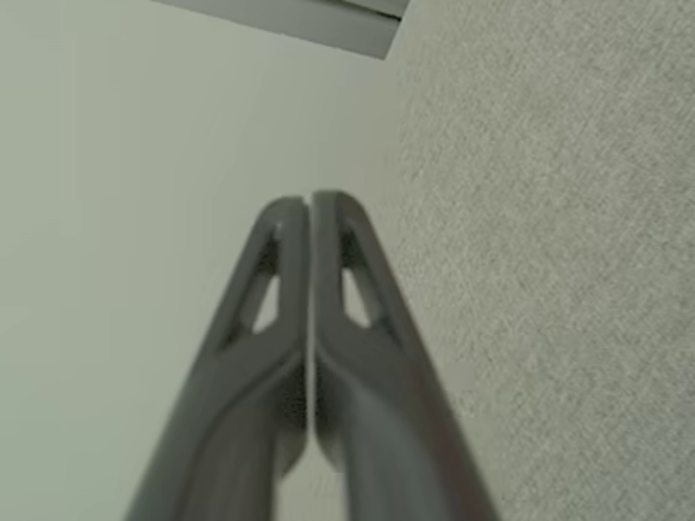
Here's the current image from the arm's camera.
(1) Along the viewing direction, how far away is the point at (76, 213)? A rough figure will do.
Solution: 0.86 metres
(2) Along the viewing direction, how far away is the point at (511, 390)? A rough figure will do.
Solution: 0.27 metres
(3) Along the viewing direction, how far away is the point at (516, 107)? A rough figure will do.
Solution: 0.29 metres
(4) Along the viewing direction, how far away is the point at (449, 43)? A rough figure will do.
Solution: 0.36 metres
(5) Along the viewing direction, how far away is the point at (644, 43)? A rough figure will do.
Solution: 0.24 metres
(6) Along the viewing direction, how far away is the point at (682, 440)? A rough figure will do.
Solution: 0.21 metres
(7) Please compute the straight-line distance between the point at (449, 43) and the point at (76, 213). A rough figure will do.
Solution: 0.59 metres
